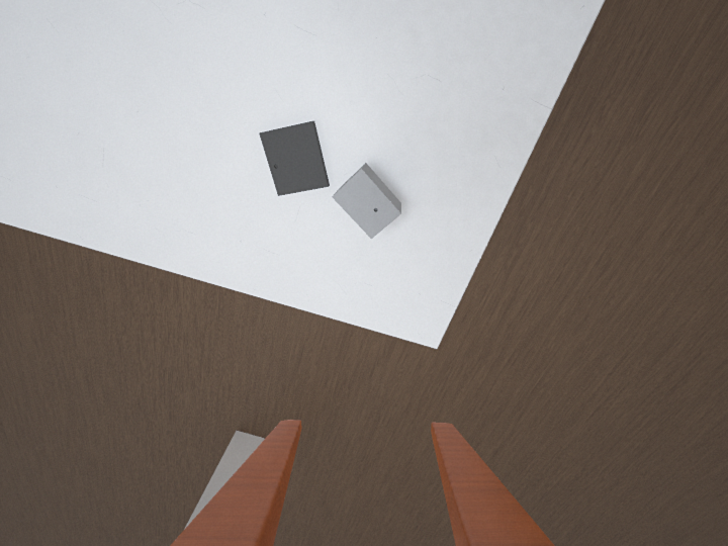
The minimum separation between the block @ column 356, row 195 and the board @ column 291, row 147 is 13 mm.
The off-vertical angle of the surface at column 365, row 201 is 90 degrees.
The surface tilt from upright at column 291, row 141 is 90 degrees.
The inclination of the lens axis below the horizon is 64 degrees.
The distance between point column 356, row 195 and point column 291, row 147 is 110 mm.
